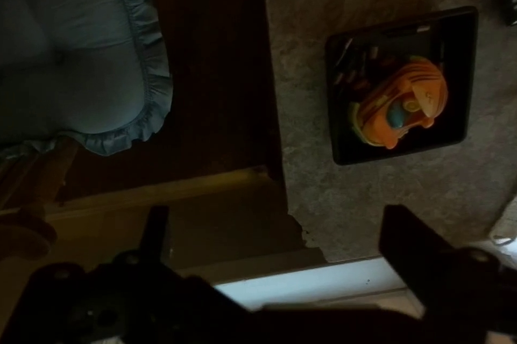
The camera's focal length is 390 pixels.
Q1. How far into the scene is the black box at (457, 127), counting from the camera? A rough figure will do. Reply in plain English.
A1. Relative to the camera, the black box at (457, 127) sits at a depth of 53 centimetres.

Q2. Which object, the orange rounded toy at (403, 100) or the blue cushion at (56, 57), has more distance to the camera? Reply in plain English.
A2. Measured from the camera, the farther of the orange rounded toy at (403, 100) and the blue cushion at (56, 57) is the blue cushion.

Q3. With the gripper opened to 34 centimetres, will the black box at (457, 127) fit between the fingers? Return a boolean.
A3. true

